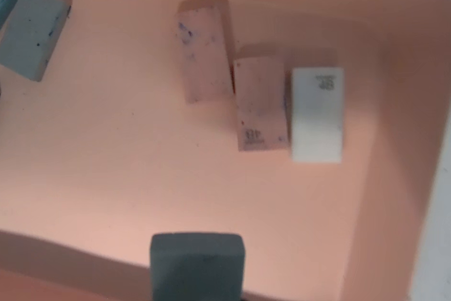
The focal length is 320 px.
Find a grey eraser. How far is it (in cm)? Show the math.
Position in the image: (38, 15)
Opposite edges: (7, 21), (56, 42)
Size in pixels = √((56 - 7)² + (42 - 21)²) = 53 px
Real size ≈ 2.9 cm
Distance from the camera = focal length · real size / size in pixels = 320 · 2.9 / 53 = 17.5 cm
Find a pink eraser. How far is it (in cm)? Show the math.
Position in the image: (258, 71)
Opposite edges: (236, 104), (285, 102)
Size in pixels = √((285 - 236)² + (104 - 102)²) = 49 px
Real size ≈ 2.5 cm
Distance from the camera = focal length · real size / size in pixels = 320 · 2.5 / 49 = 16.3 cm
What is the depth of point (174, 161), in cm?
18.2
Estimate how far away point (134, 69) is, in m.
0.182
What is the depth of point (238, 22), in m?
0.175
